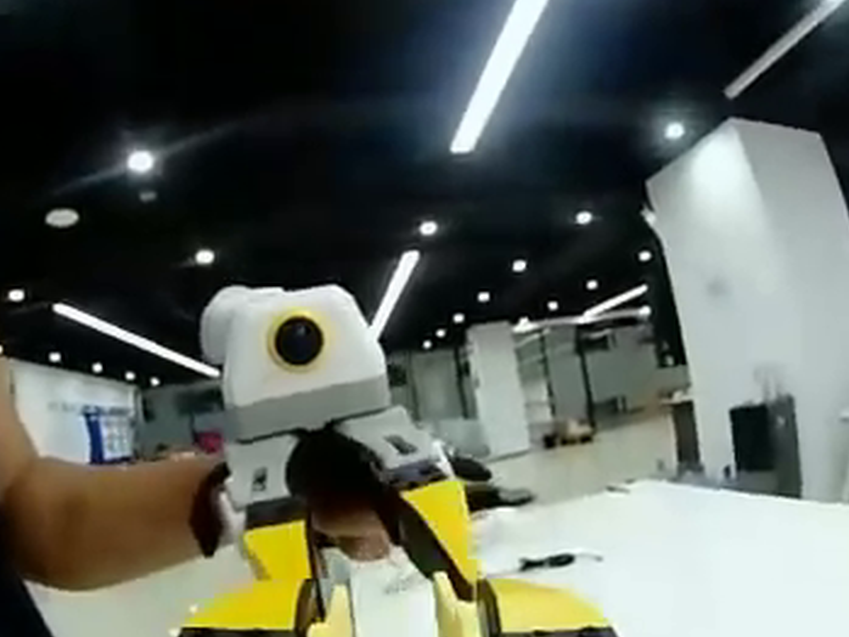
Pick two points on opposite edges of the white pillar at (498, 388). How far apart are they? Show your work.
Actual size ~ 149.3 cm
Endpoints: (488, 324), (508, 453)
Apparent size = sqrt((508 - 488)**2 + (453 - 324)**2) = 131 px
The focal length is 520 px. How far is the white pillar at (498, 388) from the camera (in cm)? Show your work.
Distance = focal length * actual size / apparent size = 520 * 149.3 / 131 = 592.6 cm
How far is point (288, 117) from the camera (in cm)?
264.3
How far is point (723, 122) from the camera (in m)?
2.466
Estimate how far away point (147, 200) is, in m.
3.141
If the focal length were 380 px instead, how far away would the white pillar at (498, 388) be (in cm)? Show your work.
Distance = focal length * actual size / apparent size = 380 * 149.3 / 131 = 433.1 cm
